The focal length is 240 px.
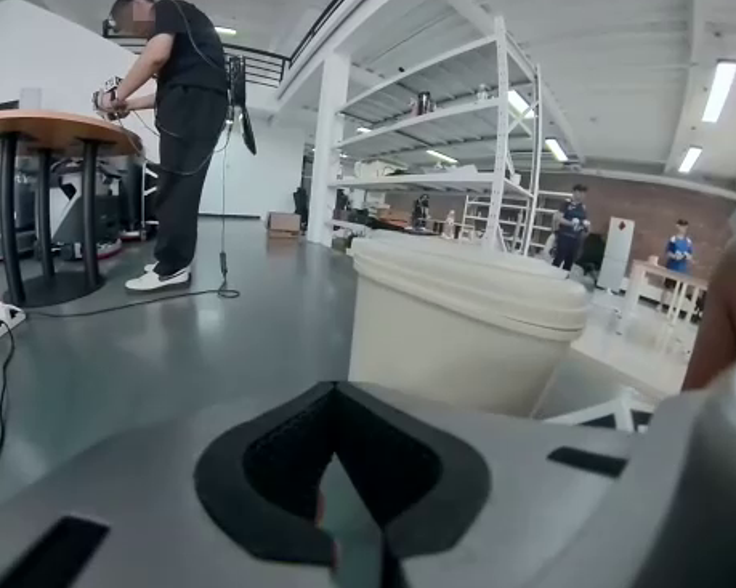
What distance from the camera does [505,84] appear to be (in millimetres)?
934

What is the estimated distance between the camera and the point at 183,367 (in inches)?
21.14

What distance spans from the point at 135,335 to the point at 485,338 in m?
0.934

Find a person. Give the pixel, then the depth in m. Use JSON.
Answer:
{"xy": [180, 122], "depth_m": 0.661}

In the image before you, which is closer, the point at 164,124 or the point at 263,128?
the point at 164,124

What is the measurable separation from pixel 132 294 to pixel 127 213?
61.33 inches

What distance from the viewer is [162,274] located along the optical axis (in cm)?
88.1

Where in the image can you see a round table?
[32,135]

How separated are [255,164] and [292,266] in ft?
14.753

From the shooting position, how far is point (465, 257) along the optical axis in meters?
0.232

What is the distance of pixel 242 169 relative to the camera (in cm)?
451.6

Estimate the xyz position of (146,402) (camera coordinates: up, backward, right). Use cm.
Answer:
(-26.8, -39.4, -48.1)

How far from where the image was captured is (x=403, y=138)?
186.5 cm

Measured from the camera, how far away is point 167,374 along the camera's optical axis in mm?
496

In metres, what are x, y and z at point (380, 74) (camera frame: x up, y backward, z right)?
(3.217, -2.749, 0.309)

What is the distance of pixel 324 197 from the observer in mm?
2535

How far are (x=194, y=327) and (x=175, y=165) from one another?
69.2 centimetres

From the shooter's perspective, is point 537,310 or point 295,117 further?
point 295,117

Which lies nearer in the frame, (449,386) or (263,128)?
(449,386)
